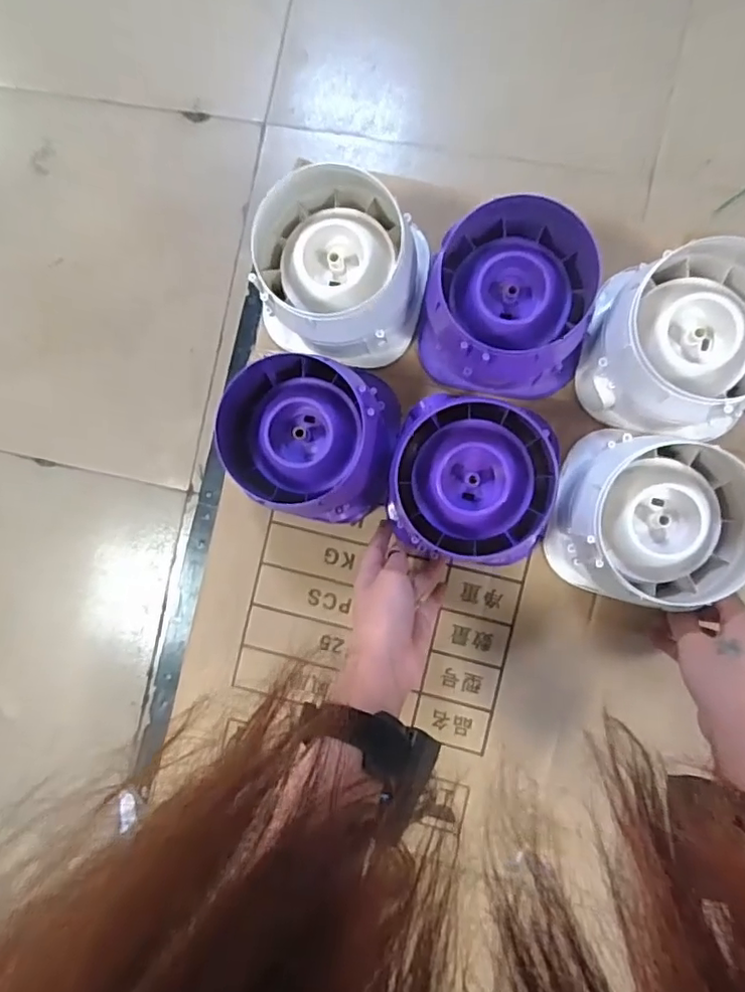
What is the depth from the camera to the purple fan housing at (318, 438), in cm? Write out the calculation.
Opposite edges: (214, 430), (399, 430)
True span parallel to the image plane ≈ 14.9 cm
Span in pixels = 399 - 214 = 185 px
Focal length ≈ 590 px
Distance = focal length × true span / span in pixels = 590 × 14.9 / 185 = 47.5 cm
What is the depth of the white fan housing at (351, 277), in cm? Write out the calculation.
Opposite edges: (340, 163), (340, 363)
True span parallel to the image plane ≈ 16.3 cm
Span in pixels = 363 - 163 = 200 px
Distance = focal length × true span / span in pixels = 590 × 16.3 / 200 = 48.1 cm
